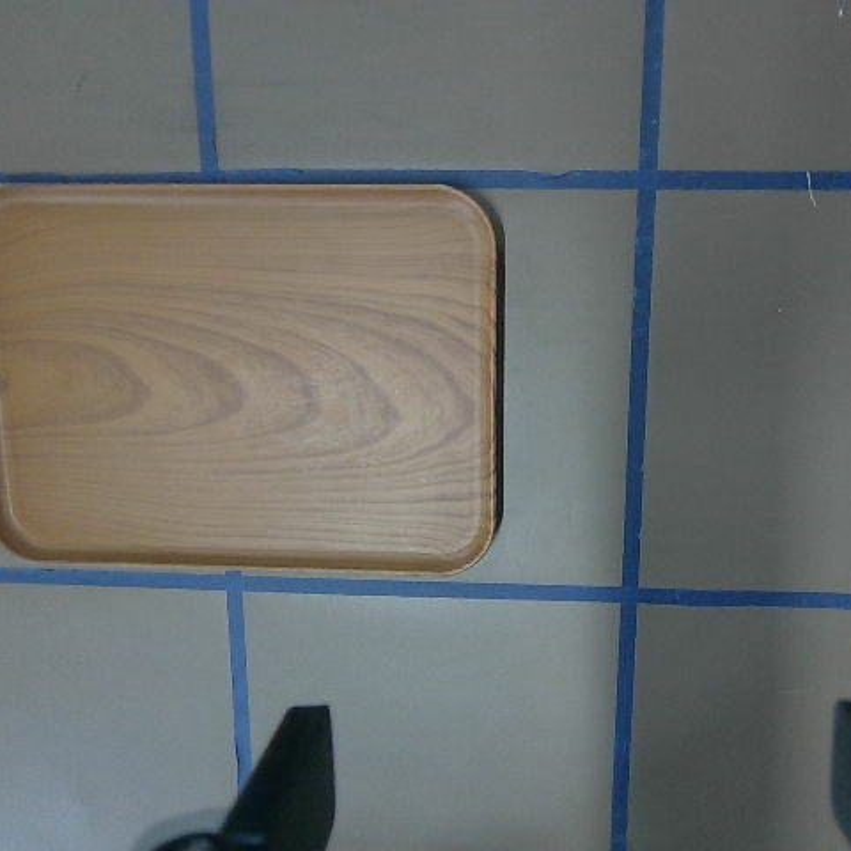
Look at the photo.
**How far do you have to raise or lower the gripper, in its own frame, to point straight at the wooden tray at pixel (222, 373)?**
5.6 cm up

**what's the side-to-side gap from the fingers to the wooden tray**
18.3 cm to the left

